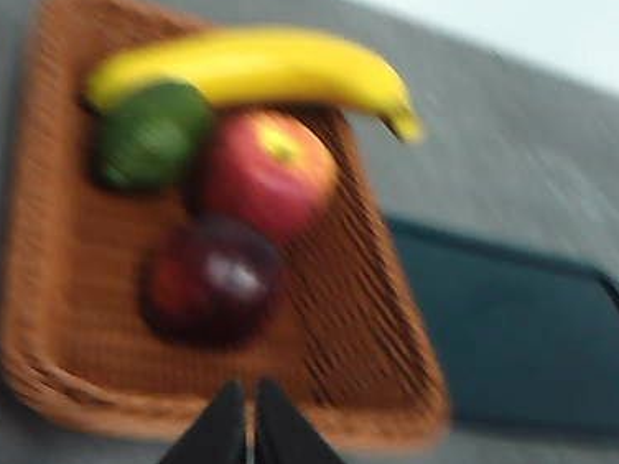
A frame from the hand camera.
**Would light from a torch held at the green fruit near (157, 130) have to travel right or left across the picture to reach the red-yellow apple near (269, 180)?**
right

**Excluding the object nearer the left edge of the view, which one remains, the green fruit near (157, 130) or the red-yellow apple?**
the red-yellow apple

